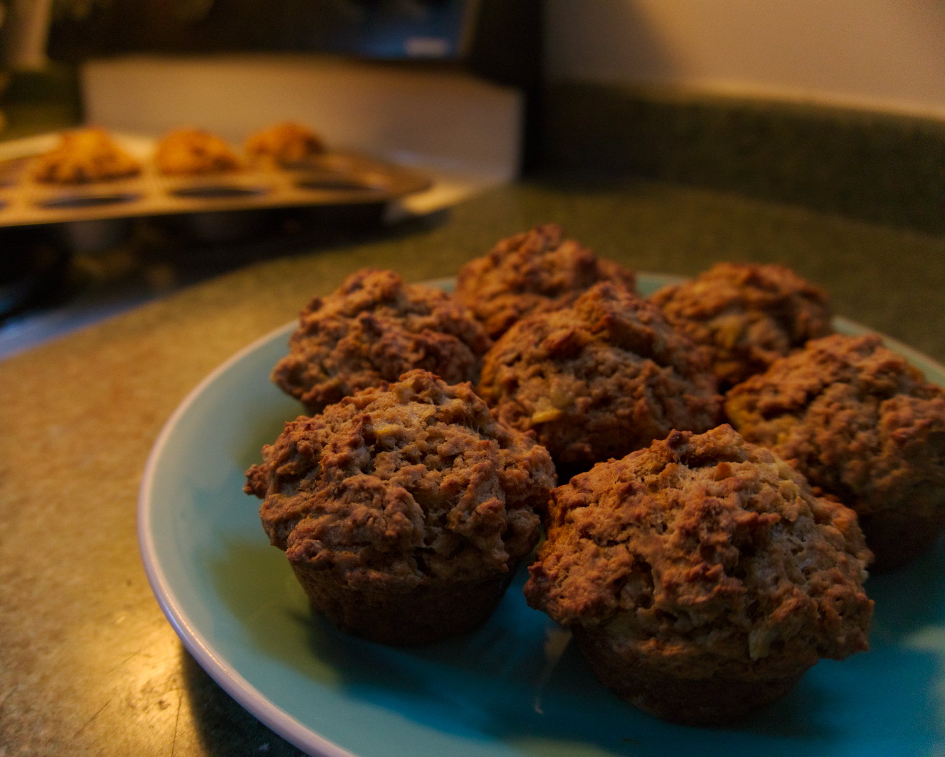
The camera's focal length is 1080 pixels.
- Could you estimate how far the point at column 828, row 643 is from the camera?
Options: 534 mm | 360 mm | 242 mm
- 242 mm
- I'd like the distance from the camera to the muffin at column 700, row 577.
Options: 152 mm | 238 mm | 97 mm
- 238 mm
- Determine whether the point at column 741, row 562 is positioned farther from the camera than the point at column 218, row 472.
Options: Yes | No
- No
